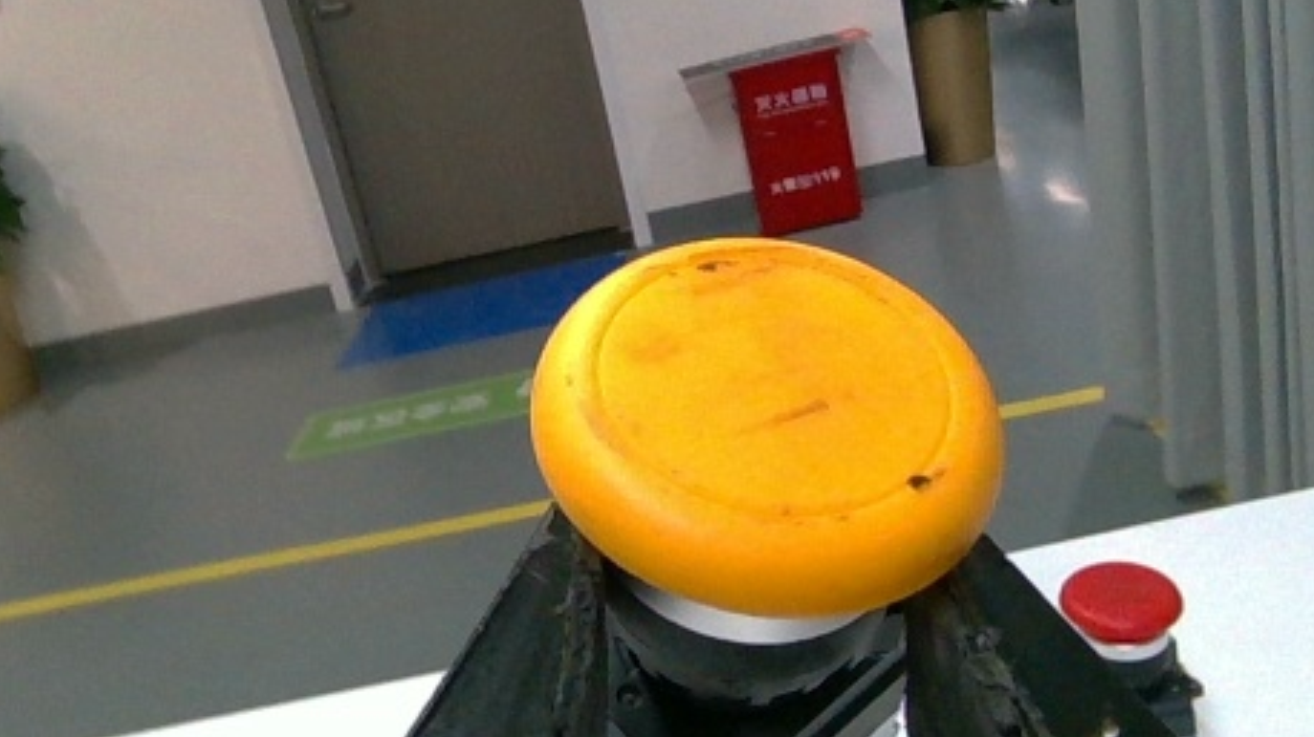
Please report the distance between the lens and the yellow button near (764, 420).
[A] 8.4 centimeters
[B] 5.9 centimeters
[A] 8.4 centimeters
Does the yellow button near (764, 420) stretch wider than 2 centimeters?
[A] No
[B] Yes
[B] Yes
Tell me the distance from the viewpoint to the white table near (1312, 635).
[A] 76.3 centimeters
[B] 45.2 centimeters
[B] 45.2 centimeters
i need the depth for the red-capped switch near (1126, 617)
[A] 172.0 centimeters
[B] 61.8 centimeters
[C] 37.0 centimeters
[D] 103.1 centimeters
[C] 37.0 centimeters
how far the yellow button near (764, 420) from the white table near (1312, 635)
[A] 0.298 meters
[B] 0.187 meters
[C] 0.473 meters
[C] 0.473 meters
